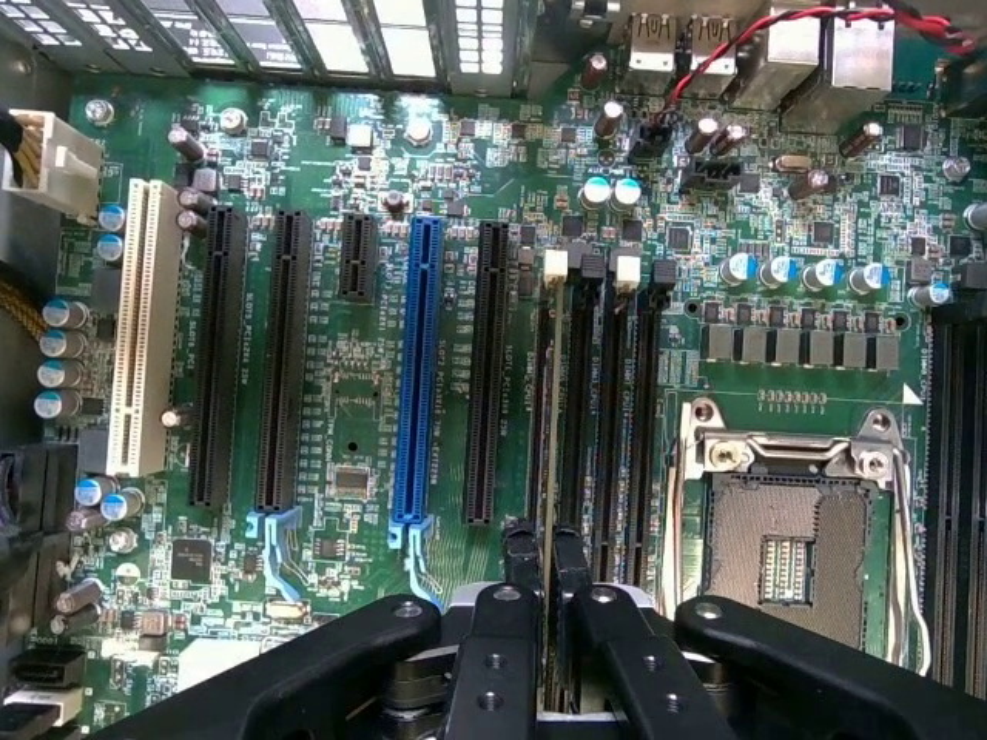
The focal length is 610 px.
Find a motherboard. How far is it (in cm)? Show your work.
Pixel: (392, 327)
Edges: (37, 406), (929, 364)
Apparent size = √((929 − 37)² + (406 − 364)²) = 893 px
Real size ≈ 27.3 cm
Distance from the camera = focal length × real size / apparent size = 610 × 27.3 / 893 = 18.6 cm
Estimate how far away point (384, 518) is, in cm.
18.7
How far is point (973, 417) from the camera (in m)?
0.187
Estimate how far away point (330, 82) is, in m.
0.189
